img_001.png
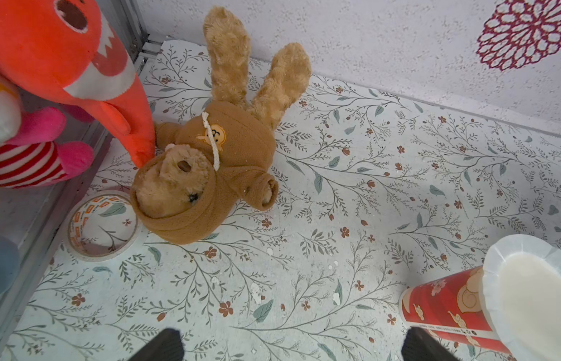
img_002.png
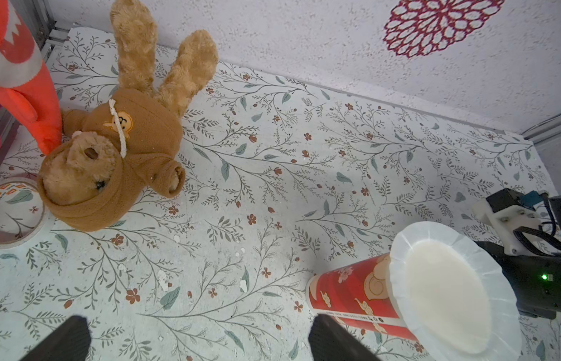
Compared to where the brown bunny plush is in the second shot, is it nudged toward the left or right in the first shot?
right
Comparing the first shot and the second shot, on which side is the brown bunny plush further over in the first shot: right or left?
right
